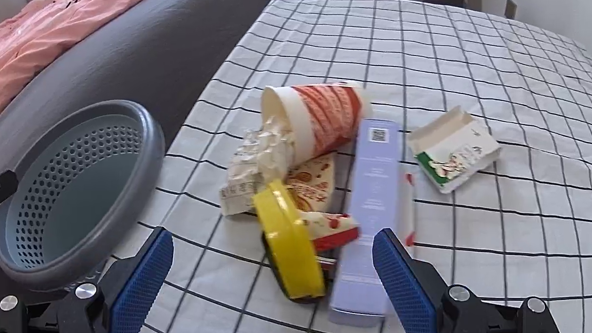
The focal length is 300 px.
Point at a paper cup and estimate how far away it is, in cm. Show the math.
Position in the image: (323, 115)
Edge pixels: (313, 85), (316, 156)
Size in pixels = √((316 - 313)² + (156 - 85)²) = 71 px
Real size ≈ 5.7 cm
Depth = focal length · real size / size in pixels = 300 · 5.7 / 71 = 24.1 cm
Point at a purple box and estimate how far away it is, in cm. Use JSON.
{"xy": [358, 299], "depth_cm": 14.3}
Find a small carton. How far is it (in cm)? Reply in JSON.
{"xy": [453, 148], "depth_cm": 22.0}
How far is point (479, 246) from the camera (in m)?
0.183
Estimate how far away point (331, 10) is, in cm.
48.7
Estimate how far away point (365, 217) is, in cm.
17.6
